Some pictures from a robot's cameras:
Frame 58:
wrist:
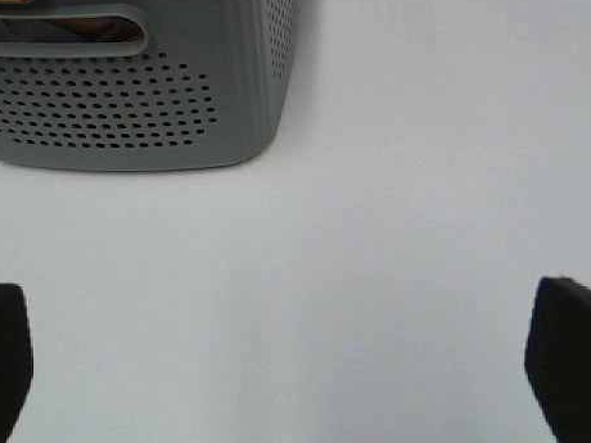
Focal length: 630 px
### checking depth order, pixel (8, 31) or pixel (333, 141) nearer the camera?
pixel (8, 31)

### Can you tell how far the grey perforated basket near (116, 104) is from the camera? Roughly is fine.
41 centimetres

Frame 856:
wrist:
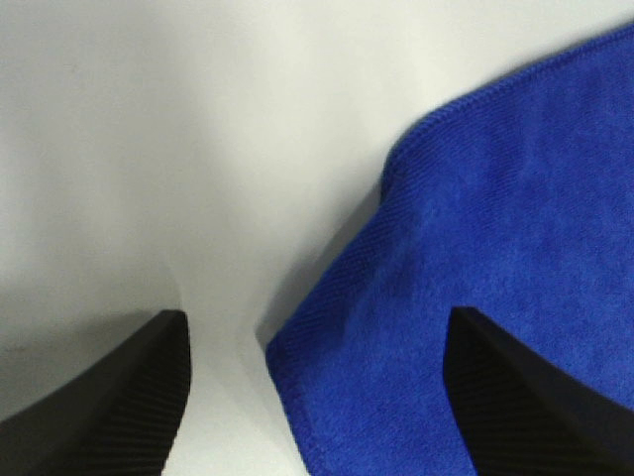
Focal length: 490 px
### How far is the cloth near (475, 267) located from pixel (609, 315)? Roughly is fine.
7 centimetres

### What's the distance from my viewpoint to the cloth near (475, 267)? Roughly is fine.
16 centimetres

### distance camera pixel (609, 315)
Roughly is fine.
19 centimetres

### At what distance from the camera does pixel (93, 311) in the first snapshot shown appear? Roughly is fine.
41 centimetres

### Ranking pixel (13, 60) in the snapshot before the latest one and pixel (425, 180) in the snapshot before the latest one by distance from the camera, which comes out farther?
pixel (425, 180) in the snapshot before the latest one

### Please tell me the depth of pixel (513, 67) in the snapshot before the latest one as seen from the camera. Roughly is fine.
52 centimetres

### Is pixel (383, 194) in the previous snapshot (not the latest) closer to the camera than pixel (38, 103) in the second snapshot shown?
nope

